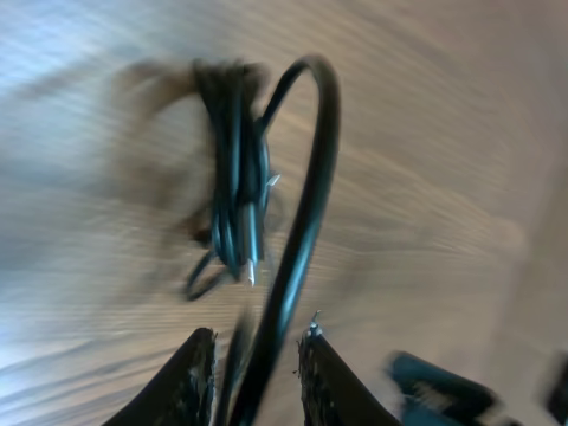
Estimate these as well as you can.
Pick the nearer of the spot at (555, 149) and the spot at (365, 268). The spot at (365, 268).
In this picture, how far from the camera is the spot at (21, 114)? 15.9 cm.
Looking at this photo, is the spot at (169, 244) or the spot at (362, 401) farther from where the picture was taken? The spot at (169, 244).
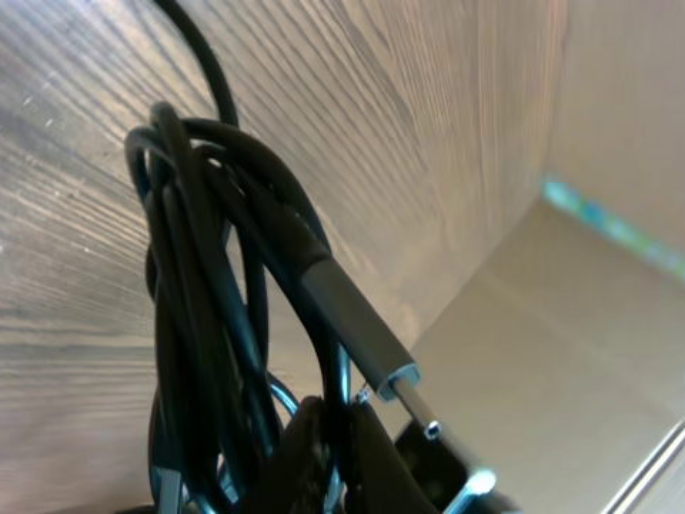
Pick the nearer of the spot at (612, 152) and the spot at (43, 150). The spot at (43, 150).
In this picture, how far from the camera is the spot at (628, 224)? 83.2 cm.
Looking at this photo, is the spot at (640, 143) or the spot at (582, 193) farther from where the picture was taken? The spot at (582, 193).
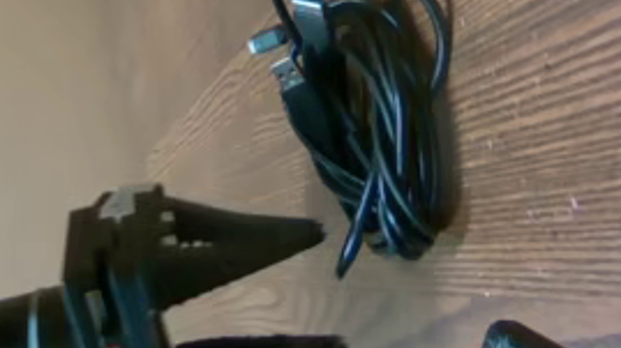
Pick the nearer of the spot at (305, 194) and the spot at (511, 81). The spot at (511, 81).
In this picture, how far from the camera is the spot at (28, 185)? 94.4 cm.
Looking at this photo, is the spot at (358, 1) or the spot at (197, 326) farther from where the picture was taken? The spot at (197, 326).
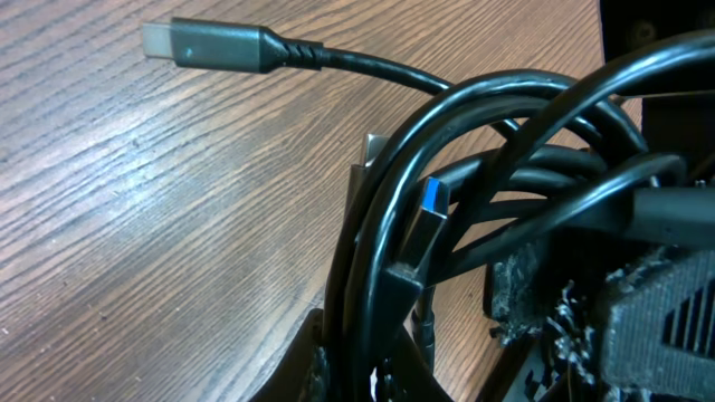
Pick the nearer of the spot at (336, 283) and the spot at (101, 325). The spot at (336, 283).
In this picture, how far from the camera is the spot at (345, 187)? 29.1 cm.
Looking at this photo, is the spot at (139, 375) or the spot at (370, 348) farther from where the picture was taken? The spot at (139, 375).
